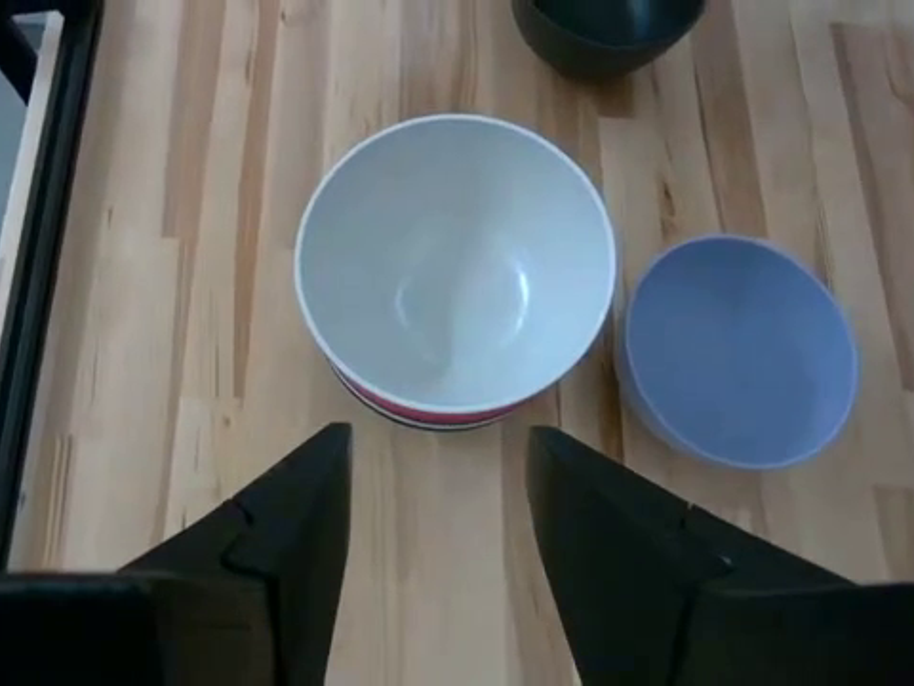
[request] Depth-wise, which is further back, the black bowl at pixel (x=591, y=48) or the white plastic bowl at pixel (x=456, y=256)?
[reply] black bowl
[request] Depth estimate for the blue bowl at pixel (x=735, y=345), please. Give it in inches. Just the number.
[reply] 17.0
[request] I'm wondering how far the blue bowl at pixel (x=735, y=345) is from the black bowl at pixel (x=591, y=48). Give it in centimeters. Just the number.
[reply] 23.5
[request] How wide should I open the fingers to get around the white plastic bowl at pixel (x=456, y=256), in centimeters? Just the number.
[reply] 15.0
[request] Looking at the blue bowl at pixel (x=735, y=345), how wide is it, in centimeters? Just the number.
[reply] 14.7
